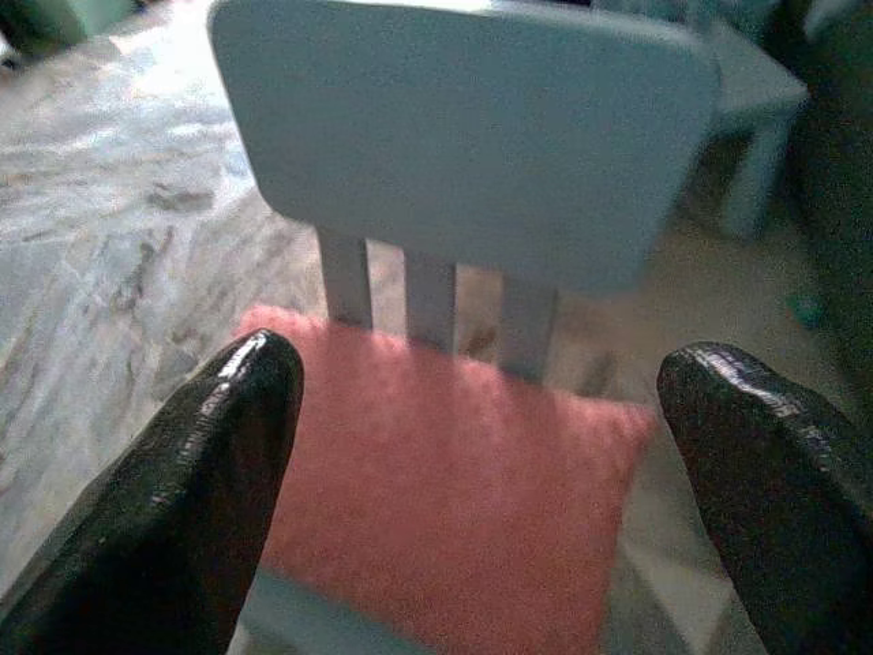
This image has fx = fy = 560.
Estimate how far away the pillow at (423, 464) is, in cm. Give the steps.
Actual size ≈ 22.0 cm
Endpoints: (378, 621), (455, 358)
Apparent size = √((455 - 378)² + (621 - 358)²) = 274 px
Distance from the camera = focal length × actual size / apparent size = 560 × 22.0 / 274 = 45.0 cm
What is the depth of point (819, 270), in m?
0.87
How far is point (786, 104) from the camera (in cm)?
85.3
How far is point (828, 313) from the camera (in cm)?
84.0
